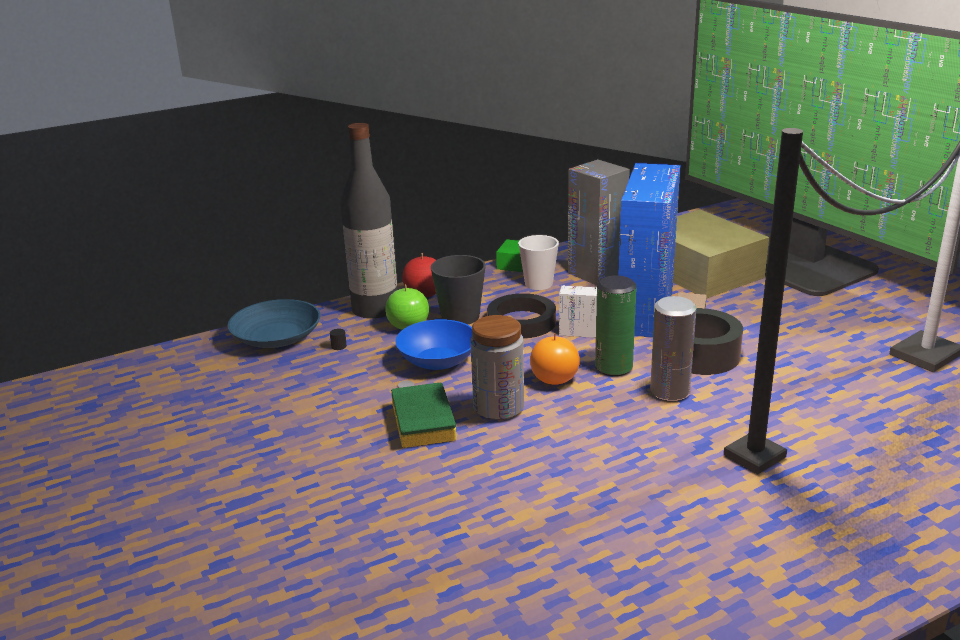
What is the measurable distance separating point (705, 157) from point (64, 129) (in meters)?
4.459

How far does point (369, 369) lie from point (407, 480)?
276mm

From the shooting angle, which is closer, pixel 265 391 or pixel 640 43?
pixel 265 391

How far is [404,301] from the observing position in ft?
4.795

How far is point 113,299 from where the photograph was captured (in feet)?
10.899

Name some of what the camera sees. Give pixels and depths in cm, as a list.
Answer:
- cup [459, 290]: 146.6 cm
- monitor [846, 115]: 149.5 cm

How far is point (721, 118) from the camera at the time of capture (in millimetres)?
1710

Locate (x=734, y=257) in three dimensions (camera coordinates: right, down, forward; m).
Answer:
(0.409, -0.100, 1.556)

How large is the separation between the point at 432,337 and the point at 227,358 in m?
0.305

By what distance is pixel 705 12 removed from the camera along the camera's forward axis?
1672mm

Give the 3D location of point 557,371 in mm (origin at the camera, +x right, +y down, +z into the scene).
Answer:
(104, 69, 1304)

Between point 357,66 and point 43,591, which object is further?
point 357,66

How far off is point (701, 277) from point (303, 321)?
0.635 metres

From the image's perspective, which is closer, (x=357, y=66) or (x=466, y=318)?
(x=466, y=318)

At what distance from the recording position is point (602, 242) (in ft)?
5.195

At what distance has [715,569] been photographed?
100.2 cm

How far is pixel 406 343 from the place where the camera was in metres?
1.417

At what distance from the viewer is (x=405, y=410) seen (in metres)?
1.245
